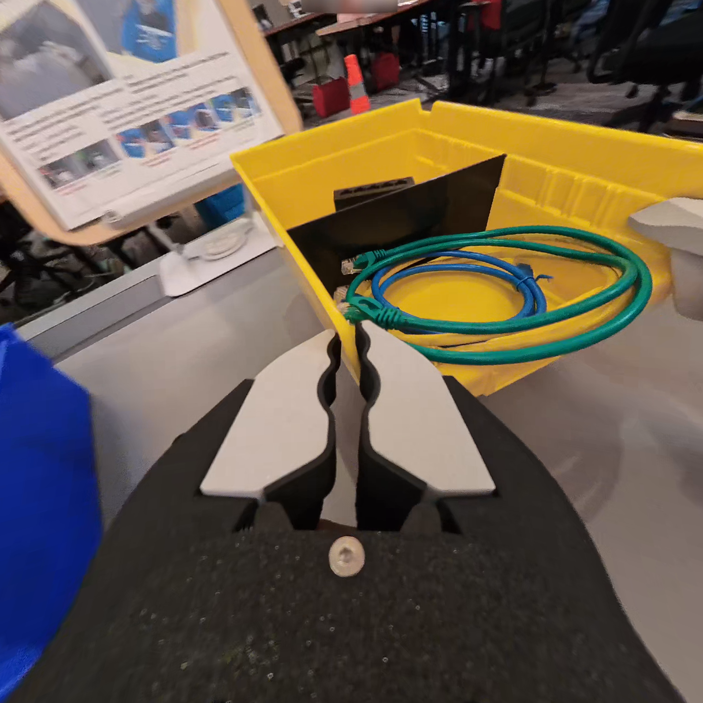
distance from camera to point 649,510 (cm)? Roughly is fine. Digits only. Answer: 17
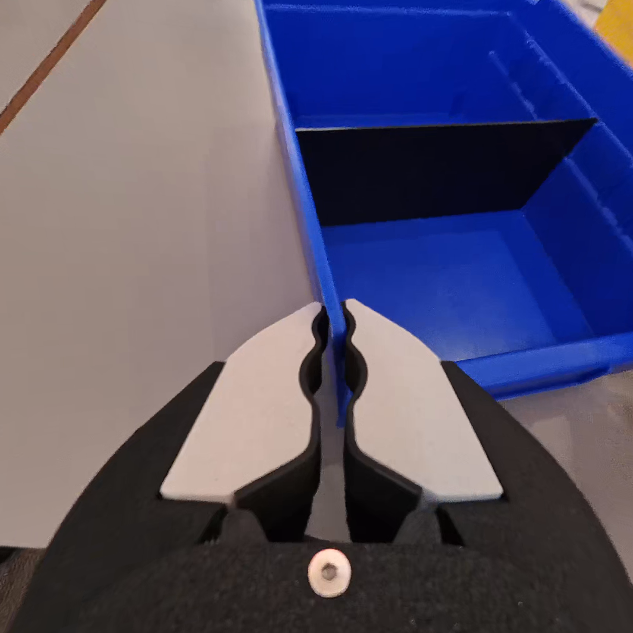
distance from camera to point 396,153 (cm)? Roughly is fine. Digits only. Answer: 21
